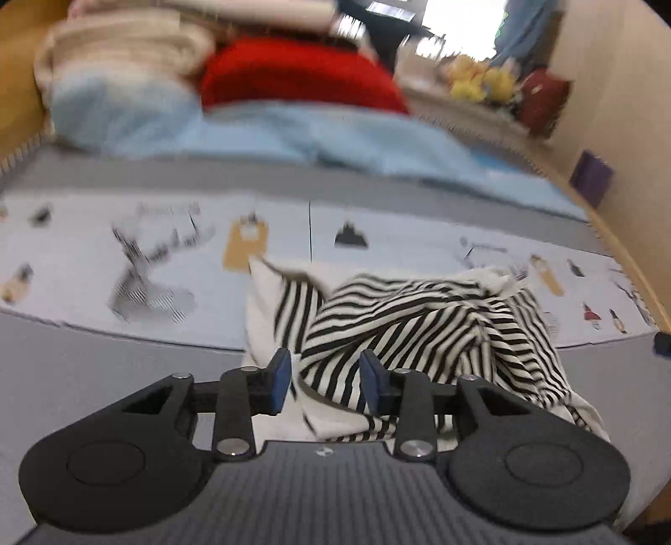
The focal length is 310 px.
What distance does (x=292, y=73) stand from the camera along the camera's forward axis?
24.43 inches

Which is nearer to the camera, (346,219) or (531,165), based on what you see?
(346,219)

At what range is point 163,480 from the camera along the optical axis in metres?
0.04

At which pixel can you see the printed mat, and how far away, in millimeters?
(105, 252), 399 millimeters

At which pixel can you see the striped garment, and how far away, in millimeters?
(420, 331), 340 millimeters

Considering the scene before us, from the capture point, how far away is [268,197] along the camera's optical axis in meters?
0.57

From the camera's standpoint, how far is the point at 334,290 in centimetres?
40.7

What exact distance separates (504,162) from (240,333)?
1148 millimetres

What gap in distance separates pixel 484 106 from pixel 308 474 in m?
1.60

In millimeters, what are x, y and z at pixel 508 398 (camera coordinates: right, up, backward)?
(52, -34, -75)

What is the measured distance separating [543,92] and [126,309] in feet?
5.84

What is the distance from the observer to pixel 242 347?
345 millimetres

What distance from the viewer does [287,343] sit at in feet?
1.13

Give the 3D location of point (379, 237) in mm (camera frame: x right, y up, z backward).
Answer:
(89, 77, -537)

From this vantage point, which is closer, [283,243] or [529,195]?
[283,243]

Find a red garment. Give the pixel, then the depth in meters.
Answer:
(302, 76), 0.626 meters

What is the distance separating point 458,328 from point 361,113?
58.9 cm

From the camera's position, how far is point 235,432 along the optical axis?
0.07 metres

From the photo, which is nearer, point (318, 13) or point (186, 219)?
point (186, 219)

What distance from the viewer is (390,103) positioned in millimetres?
702

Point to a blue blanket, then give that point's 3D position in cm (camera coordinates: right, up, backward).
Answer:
(273, 130), at (-13.3, 36.7, -69.1)
